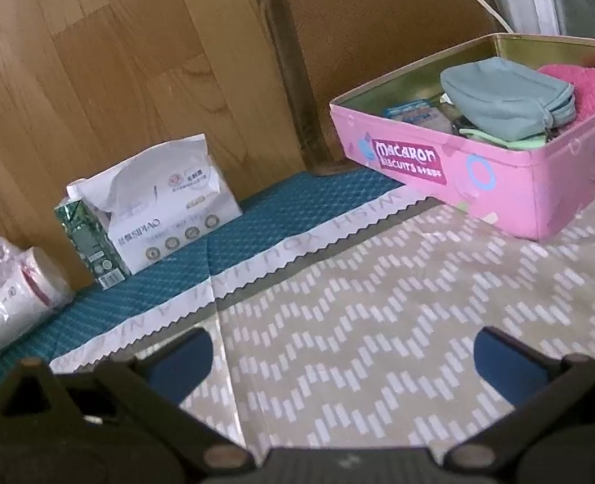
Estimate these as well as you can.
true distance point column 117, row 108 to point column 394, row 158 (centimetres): 34.3
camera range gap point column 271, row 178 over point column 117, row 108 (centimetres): 9.5
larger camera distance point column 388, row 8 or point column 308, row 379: point column 388, row 8
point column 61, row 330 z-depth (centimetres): 40.9
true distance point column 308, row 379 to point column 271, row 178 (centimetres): 37.3
